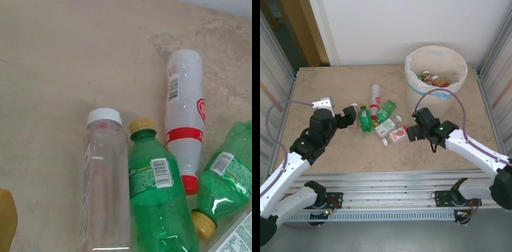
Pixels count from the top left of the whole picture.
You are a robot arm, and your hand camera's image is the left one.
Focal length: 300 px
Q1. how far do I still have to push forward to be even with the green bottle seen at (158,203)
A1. About 15.1 centimetres

